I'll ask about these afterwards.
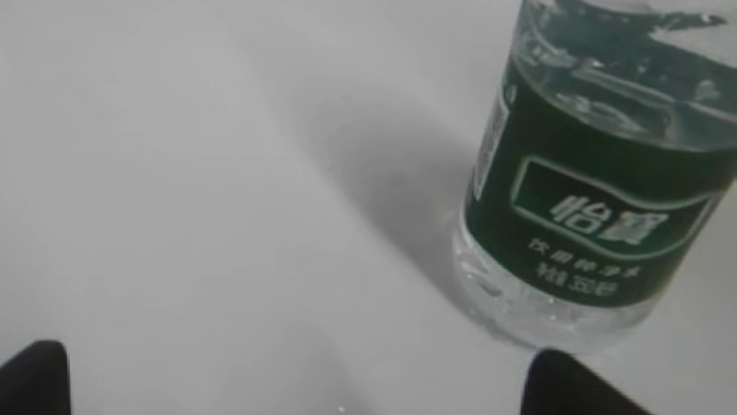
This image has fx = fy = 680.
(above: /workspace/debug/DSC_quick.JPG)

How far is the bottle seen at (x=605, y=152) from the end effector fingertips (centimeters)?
Approx. 7.4 cm.
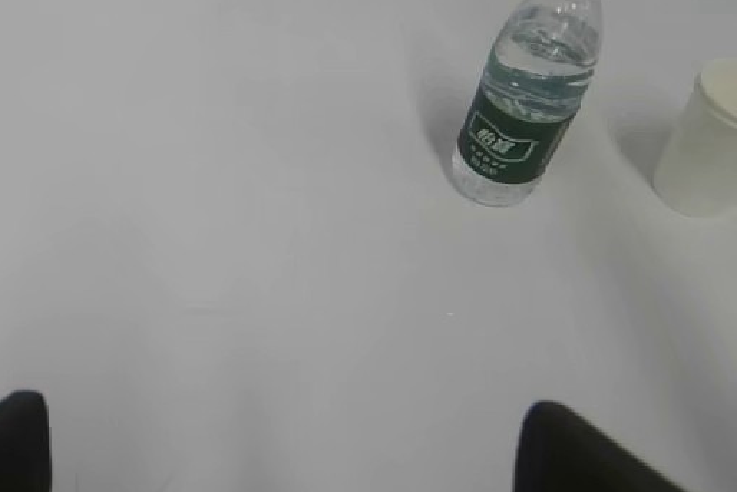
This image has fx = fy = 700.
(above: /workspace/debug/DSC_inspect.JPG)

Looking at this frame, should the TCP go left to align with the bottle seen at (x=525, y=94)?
No.
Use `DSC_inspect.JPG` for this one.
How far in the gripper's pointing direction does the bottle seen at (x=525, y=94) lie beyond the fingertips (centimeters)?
Approx. 26.7 cm.
